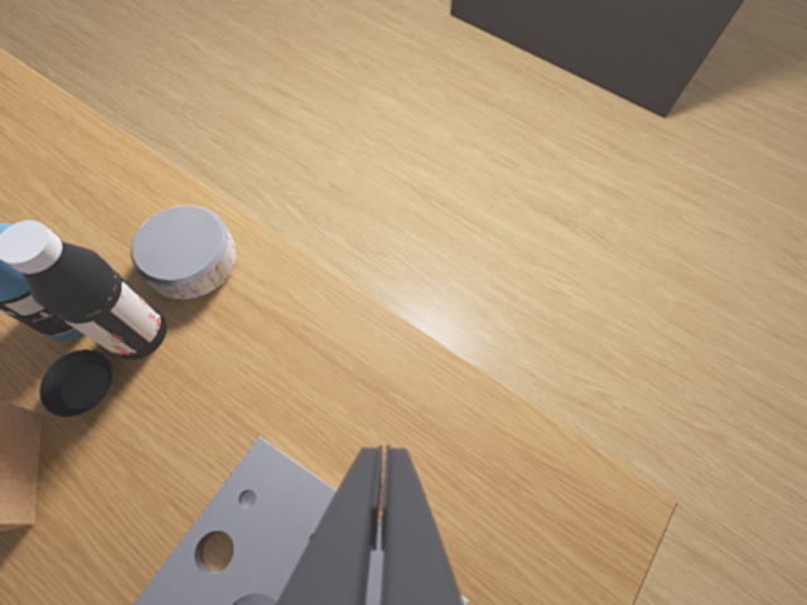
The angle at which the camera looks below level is 65°.
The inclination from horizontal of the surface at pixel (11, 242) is 0°.
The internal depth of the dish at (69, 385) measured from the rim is 12 millimetres.
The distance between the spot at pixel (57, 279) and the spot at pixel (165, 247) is 123 millimetres.
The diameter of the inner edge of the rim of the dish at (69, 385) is 55 millimetres.
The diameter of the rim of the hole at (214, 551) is 28 millimetres.
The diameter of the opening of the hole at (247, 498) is 13 millimetres.
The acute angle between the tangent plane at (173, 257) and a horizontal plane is 0°.
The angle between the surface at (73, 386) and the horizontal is 0°.
